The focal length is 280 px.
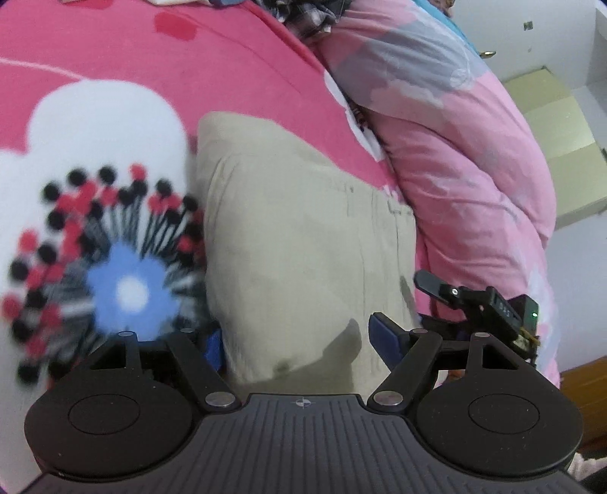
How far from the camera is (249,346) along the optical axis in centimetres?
11.2

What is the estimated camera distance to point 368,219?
211mm

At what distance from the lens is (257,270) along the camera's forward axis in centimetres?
12.1

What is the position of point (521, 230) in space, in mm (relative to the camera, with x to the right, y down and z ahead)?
(345, -30, 358)

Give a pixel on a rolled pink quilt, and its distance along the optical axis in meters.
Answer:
[474, 152], 0.364 meters

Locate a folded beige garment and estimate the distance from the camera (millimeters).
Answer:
(303, 243), 145 millimeters

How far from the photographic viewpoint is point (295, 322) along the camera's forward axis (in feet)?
0.416

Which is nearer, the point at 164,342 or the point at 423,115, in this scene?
the point at 164,342

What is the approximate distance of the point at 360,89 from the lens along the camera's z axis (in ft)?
1.279

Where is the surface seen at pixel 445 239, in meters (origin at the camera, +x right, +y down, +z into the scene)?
(0.208, -0.014, 0.385)

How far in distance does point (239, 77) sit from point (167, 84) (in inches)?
3.28

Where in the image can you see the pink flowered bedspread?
[114, 49]

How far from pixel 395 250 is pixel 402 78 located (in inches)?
11.05

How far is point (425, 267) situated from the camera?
0.420m

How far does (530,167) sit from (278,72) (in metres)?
0.437

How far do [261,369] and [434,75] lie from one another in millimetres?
430

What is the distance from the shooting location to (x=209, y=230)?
0.412 feet

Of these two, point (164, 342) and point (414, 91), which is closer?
point (164, 342)

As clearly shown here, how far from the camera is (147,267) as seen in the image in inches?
4.56

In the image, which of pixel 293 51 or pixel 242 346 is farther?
pixel 293 51
